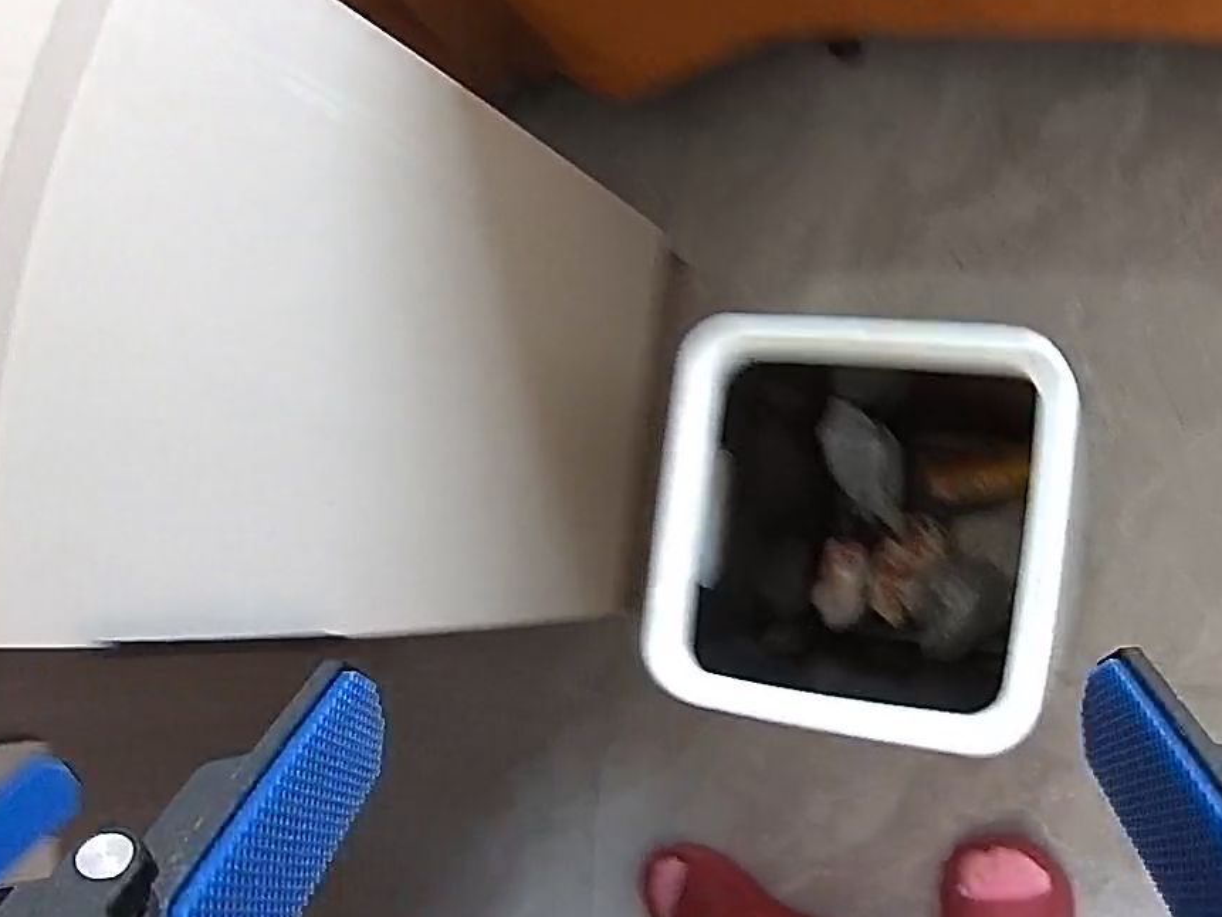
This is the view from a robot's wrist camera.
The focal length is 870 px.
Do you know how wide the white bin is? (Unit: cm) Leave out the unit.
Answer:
21.4
